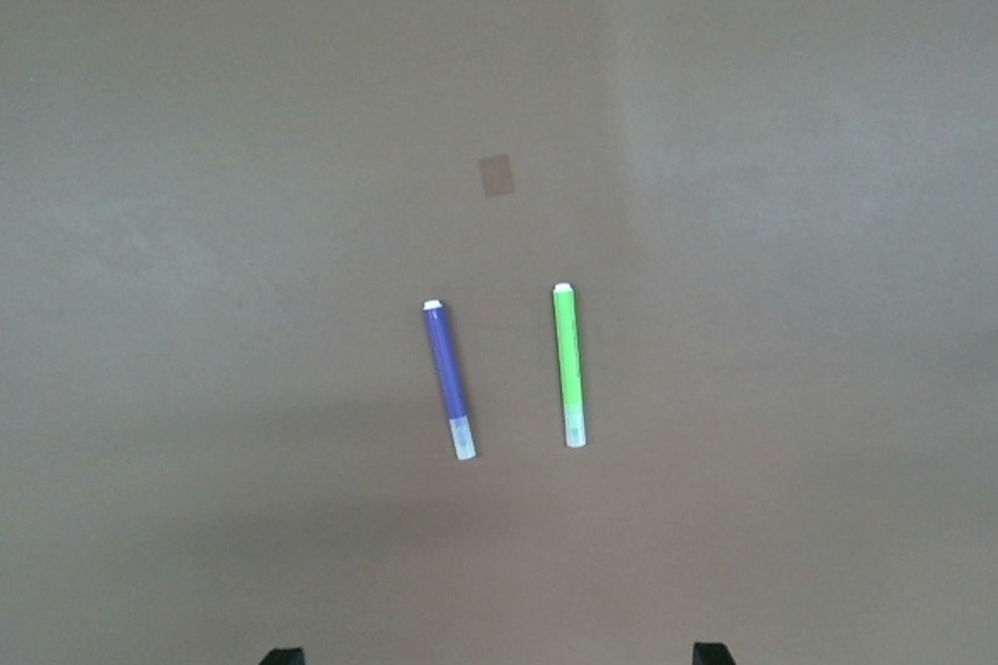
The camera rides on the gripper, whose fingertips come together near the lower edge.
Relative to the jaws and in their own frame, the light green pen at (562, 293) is 2.5 centimeters to the right, 12.4 centimeters up and 36.3 centimeters forward.
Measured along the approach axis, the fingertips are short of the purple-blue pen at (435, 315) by 37.0 centimeters.
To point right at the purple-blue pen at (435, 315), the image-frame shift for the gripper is up.
